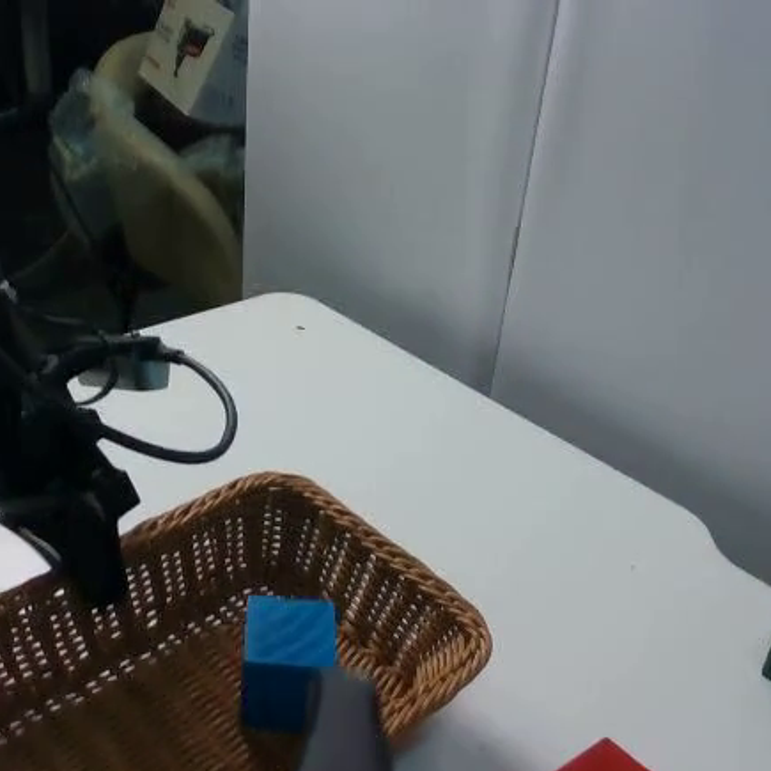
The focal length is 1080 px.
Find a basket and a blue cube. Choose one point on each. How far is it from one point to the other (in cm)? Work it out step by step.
Basket: pixel (45, 722), depth ≈ 60.0 cm
Blue cube: pixel (289, 633), depth ≈ 58.7 cm
Gap in the image plane ≈ 14.4 cm
Depth gap = 60.0 - 58.7 = 1.3 cm
Straight-line distance = sqrt(gap in the image plane^2 + depth gap^2) = sqrt(14.4^2 + 1.3^2) = 14.5 cm
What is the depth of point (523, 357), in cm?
97.7
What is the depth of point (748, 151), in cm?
74.1
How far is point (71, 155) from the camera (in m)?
2.074
